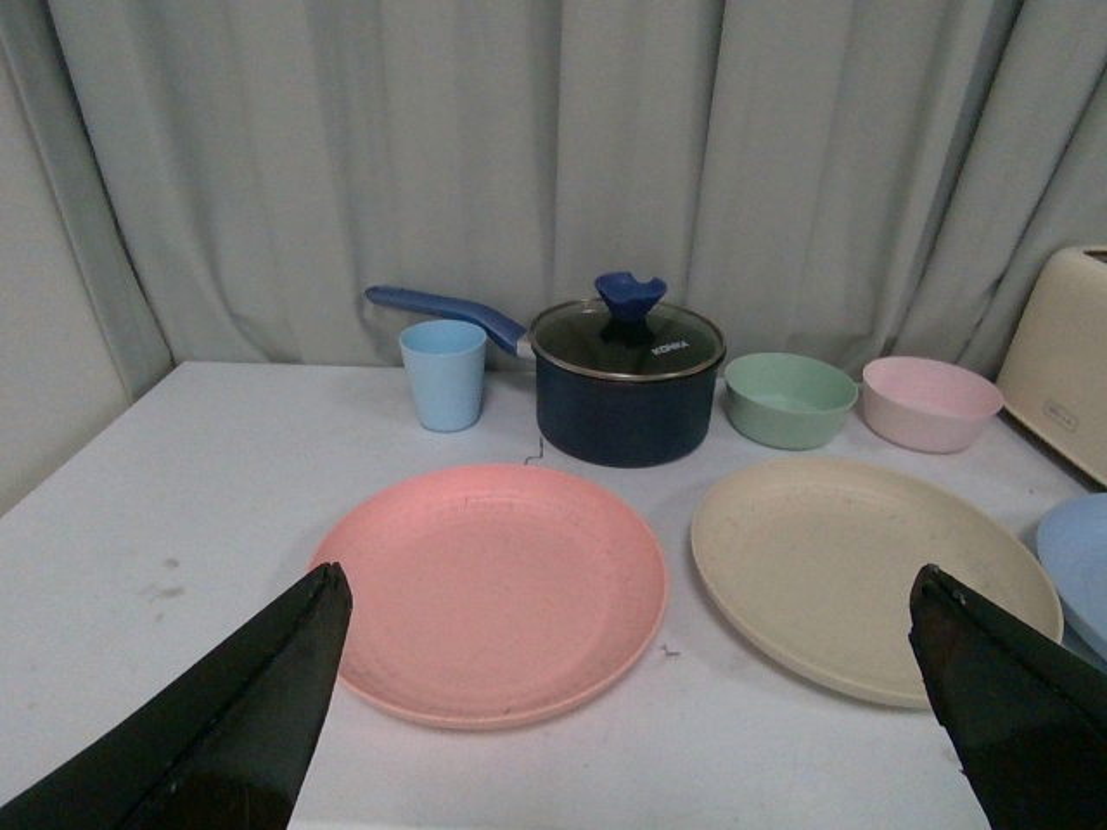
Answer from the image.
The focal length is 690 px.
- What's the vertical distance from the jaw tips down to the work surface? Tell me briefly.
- The drop is 26.0cm.
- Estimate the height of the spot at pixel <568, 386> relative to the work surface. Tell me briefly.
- Its height is 7.1cm.
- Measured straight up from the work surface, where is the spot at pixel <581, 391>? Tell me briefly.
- Its height is 7.1cm.
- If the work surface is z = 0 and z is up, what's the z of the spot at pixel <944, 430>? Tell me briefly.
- It's 2.5cm up.
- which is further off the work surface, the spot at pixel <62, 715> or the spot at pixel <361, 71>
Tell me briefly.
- The spot at pixel <361, 71> is higher.
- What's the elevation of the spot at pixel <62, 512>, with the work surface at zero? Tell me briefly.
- Its height is 0.0cm.
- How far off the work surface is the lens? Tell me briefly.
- The camera is at 33.0cm.
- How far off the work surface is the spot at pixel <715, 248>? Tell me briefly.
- It's 14.7cm up.
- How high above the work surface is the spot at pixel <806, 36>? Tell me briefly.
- It's 31.9cm up.
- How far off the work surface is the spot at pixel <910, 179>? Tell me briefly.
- It's 21.2cm up.
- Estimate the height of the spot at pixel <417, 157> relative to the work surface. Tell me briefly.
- Its height is 22.4cm.
